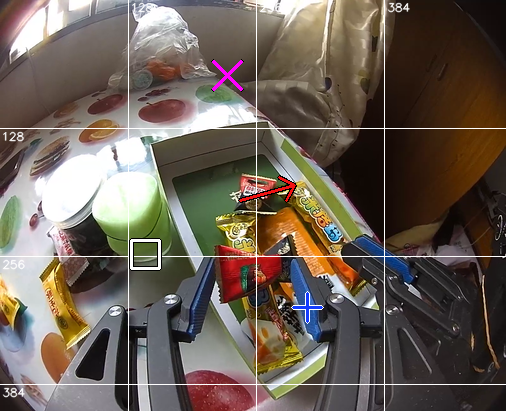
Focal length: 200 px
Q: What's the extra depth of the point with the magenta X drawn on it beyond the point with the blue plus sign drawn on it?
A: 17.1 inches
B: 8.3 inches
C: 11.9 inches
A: A
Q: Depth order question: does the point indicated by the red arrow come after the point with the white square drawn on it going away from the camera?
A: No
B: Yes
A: B
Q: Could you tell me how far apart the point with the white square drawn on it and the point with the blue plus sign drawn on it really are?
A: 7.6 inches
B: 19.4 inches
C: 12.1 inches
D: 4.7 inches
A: D
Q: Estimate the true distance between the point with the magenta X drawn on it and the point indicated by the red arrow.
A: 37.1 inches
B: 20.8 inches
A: B
